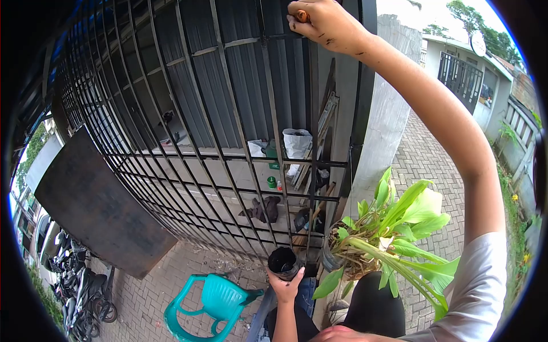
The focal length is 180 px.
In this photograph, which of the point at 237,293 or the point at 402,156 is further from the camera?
the point at 402,156

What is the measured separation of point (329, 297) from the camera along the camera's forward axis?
0.690 meters

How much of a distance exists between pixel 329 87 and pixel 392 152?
4.116 ft

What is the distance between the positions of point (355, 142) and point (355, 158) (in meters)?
0.061

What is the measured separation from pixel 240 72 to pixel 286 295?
80.67 inches

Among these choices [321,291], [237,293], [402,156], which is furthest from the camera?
[402,156]

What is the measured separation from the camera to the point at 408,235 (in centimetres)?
40.1

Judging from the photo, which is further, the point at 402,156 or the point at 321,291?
the point at 402,156

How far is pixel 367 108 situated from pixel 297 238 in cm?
128.9

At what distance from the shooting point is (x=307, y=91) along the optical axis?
67.11 inches

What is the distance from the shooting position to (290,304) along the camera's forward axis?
425mm

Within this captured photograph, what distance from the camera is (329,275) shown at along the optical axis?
48.2 cm

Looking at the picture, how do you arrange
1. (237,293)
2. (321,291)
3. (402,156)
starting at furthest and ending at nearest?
1. (402,156)
2. (237,293)
3. (321,291)

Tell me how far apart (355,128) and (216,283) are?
1600mm

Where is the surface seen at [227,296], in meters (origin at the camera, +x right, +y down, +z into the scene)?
(-0.450, 1.071, 1.212)

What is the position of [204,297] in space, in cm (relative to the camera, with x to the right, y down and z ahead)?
(-68.4, 114.9, 121.7)

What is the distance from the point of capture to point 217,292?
48.79 inches

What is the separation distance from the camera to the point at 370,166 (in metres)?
0.623

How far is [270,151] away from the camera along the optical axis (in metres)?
2.188

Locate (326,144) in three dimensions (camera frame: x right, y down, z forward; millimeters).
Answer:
(573, -352, 2018)

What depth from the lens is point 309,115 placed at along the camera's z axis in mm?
1885

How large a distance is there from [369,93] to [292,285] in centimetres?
55.9
